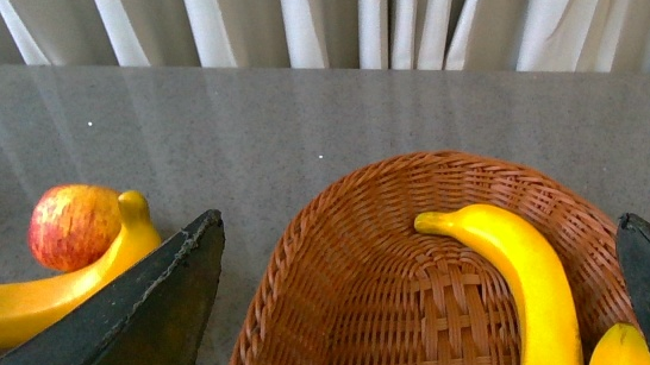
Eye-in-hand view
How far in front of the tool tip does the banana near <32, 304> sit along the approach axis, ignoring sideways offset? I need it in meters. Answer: 0.133 meters
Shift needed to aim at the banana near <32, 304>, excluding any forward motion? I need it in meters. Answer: 0.241 meters left and 0.195 meters down
